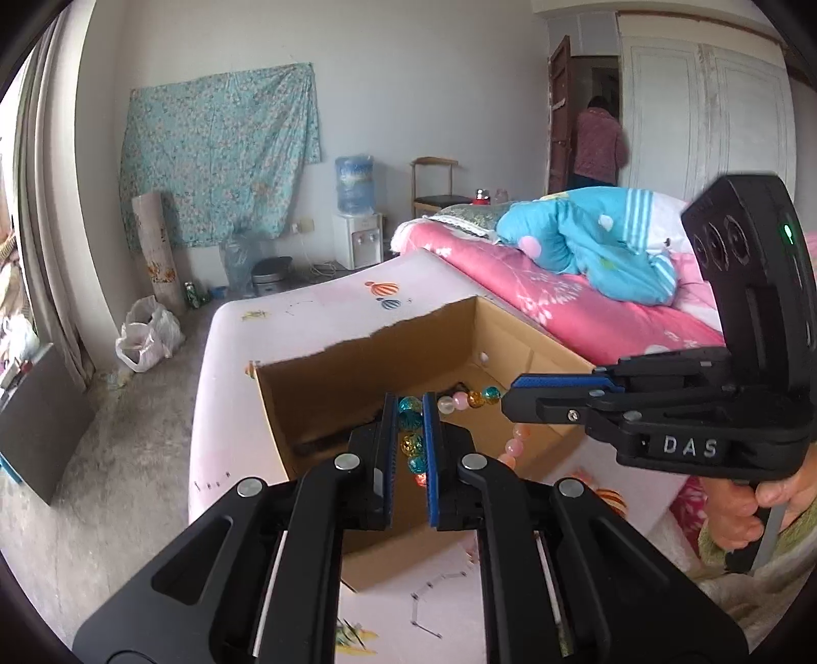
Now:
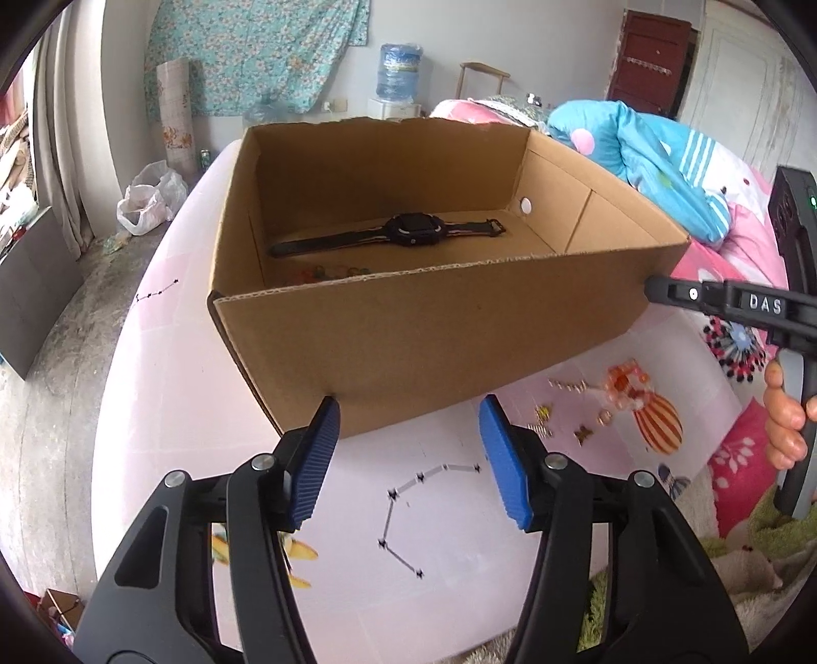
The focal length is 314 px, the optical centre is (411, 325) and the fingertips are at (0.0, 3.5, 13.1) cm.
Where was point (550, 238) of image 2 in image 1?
[506, 380]
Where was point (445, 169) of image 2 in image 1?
[414, 350]
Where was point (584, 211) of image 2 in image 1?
[530, 364]
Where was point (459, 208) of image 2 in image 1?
[430, 377]
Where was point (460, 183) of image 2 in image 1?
[427, 355]
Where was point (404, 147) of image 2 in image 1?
[378, 352]
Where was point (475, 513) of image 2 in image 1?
[466, 599]
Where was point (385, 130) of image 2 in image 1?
[362, 346]
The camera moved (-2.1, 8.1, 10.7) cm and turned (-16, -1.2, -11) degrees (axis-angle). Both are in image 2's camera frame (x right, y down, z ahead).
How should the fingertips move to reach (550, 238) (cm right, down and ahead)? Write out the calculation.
Match in image 1: (506, 380)
Lens distortion: too large to triangulate
Depth: about 30.9 cm
Right of the camera: about 15.2 cm
Down from the camera: about -9.5 cm
Offset = (right, down, depth) - fingertips = (15.2, -9.5, 30.9) - (0.0, 3.5, 13.1) = (15.2, -13.0, 17.8) cm
Between the fingers? no
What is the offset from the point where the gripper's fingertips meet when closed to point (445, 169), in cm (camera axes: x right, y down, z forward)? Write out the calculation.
Match in image 1: (414, 350)
Lens distortion: too large to triangulate
Depth: about 28.3 cm
Right of the camera: about 3.4 cm
Down from the camera: about -15.5 cm
Offset = (right, down, depth) - fingertips = (3.4, -15.5, 28.3) - (0.0, 3.5, 13.1) = (3.4, -19.0, 15.2) cm
Between the fingers? no
